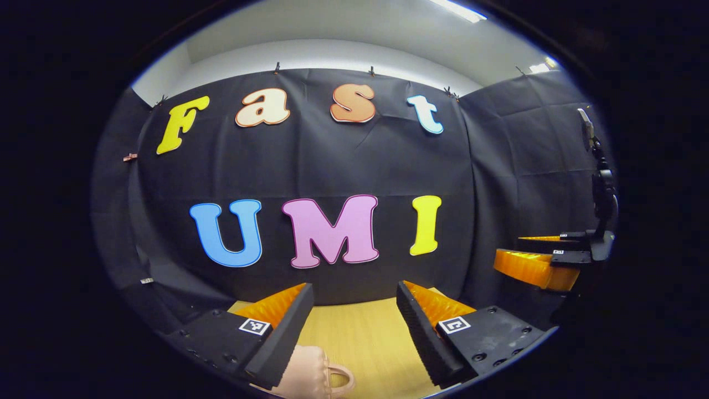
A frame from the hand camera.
How far is the spot at pixel (258, 325) from where the picture was taken (centimeters)? Digits only. Answer: 6.6
camera to the spot at pixel (307, 168) distance pls
[centimeters] Digits only. Answer: 61.0
How much distance separates the camera from the spot at pixel (280, 256) (centimeters)? Digits only. Answer: 60.6
I'd like to know the distance between the spot at pixel (208, 175) and the spot at pixel (307, 168). [centimeters] Digits only. Answer: 43.6
Is the separation between the spot at pixel (330, 183) and the camera under 30 cm? Answer yes or no. Answer: no
